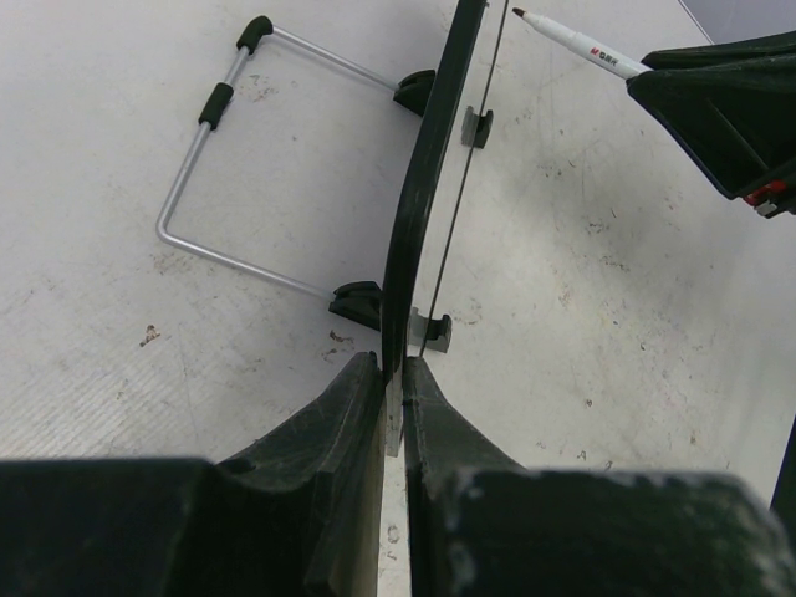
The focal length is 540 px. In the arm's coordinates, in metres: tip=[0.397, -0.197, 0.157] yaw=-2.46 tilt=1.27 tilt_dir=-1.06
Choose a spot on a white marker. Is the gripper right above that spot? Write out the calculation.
White marker: pixel (612, 61)
Spot straight below the gripper: (266, 423)
Offset right in the image ~ 0.130 m
Offset up in the image ~ 0.178 m
Image right, in the arm's axes = (cos(yaw), sin(yaw)) = (cos(-2.46), sin(-2.46)) = (-0.777, -0.630)
Image up, in the arm's axes = (-sin(yaw), cos(yaw)) = (0.630, -0.777)
Move = offset right * image right + offset up * image up = 0.130 * (-0.777, -0.630) + 0.178 * (0.630, -0.777) = (0.011, -0.220) m
New position = tip + move = (0.397, -0.197) + (0.011, -0.220) = (0.408, -0.417) m
Length of the move = sqrt(0.011**2 + (-0.220)**2) = 0.220 m
Lined up (within 0.02 m)? 0.220 >= 0.02, so no
